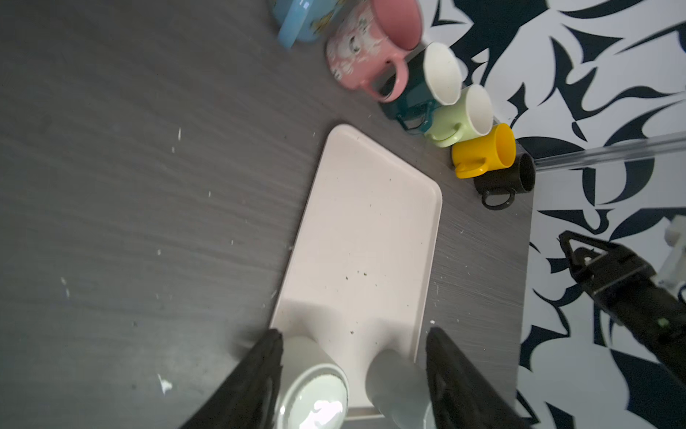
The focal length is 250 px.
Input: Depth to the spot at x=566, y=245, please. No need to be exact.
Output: Somewhere near 35cm.
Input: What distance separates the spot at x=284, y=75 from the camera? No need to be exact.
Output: 33cm, roughly.
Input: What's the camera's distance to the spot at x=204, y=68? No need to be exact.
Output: The depth is 28cm.
